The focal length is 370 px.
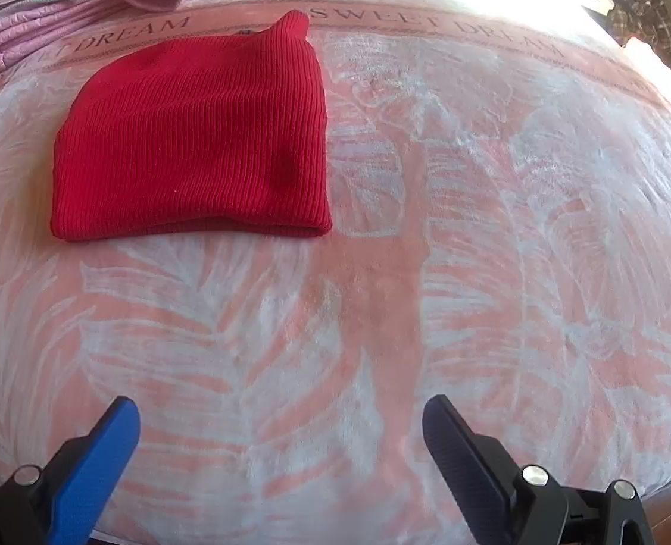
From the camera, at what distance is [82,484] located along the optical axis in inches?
2.36

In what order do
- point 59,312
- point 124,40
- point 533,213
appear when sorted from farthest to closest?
point 124,40 → point 533,213 → point 59,312

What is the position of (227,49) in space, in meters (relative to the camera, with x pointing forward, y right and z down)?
(0.309, -0.099, -0.229)

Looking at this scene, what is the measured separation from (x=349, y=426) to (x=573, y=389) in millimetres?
158

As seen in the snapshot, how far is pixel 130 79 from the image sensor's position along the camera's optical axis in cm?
26.4

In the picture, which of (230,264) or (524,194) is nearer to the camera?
(230,264)

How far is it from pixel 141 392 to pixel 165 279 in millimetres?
78

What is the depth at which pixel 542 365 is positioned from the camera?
0.21 meters

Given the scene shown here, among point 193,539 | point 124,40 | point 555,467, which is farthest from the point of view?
point 124,40

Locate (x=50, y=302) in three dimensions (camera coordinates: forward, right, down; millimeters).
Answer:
(209, -209, 18)

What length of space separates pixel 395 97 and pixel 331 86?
0.06 m

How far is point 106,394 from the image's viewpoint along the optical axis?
0.18 m

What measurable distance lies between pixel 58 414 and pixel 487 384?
273 mm

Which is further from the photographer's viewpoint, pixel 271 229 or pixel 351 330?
pixel 271 229

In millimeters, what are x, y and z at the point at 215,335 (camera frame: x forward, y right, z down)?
(208, -71, 38)

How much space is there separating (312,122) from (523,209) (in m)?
0.18

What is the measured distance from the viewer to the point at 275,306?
0.22 meters

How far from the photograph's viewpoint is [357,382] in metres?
0.20

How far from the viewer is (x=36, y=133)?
11.81 inches

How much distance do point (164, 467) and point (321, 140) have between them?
234mm

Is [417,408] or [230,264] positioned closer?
[417,408]

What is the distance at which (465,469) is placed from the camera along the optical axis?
83 millimetres

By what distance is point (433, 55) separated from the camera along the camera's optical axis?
1.232 feet
